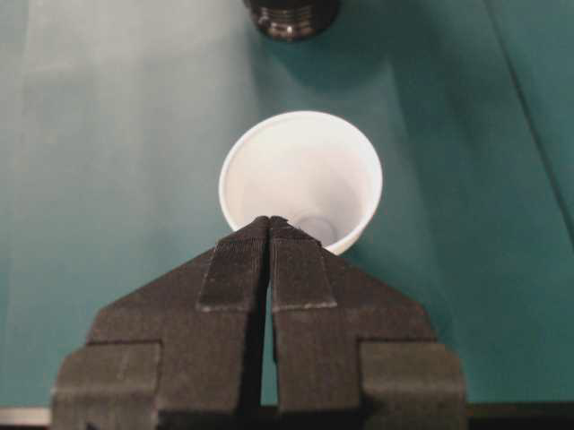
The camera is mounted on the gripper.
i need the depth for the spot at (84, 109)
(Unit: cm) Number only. 40.9
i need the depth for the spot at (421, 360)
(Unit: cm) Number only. 7.9
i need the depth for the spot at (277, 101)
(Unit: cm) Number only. 38.9
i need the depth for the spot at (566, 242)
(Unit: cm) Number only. 32.5
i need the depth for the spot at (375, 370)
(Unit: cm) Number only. 7.8
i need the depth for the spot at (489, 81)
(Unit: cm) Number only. 37.2
